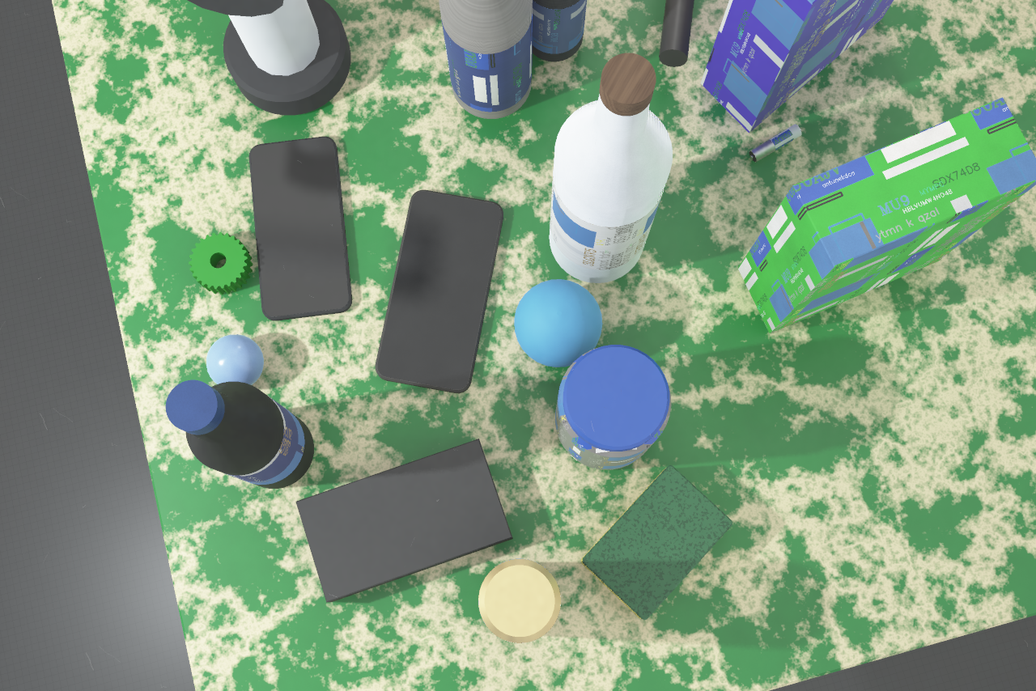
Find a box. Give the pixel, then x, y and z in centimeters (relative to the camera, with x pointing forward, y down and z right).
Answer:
(403,520), at (87.0, 12.9, -8.5)

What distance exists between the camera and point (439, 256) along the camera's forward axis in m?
0.929

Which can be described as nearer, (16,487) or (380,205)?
(380,205)

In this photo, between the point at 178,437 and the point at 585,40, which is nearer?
the point at 178,437

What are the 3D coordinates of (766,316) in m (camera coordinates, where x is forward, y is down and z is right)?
(0.910, -0.022, 0.192)

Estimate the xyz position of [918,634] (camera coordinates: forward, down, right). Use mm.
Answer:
(876, 215, 298)

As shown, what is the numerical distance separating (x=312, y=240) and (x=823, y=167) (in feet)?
1.358

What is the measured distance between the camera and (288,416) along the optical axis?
0.828 m

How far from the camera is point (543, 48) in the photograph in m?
0.949

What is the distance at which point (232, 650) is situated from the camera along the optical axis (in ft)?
2.881

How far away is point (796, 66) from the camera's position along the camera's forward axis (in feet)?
2.864

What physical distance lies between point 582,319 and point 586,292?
0.026m

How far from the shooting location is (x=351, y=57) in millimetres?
971

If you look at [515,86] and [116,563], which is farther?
[116,563]

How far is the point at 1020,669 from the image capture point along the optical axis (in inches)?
67.94

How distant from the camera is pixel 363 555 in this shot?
2.839ft

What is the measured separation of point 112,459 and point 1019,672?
4.554 feet

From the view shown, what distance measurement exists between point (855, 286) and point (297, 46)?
45.6 cm
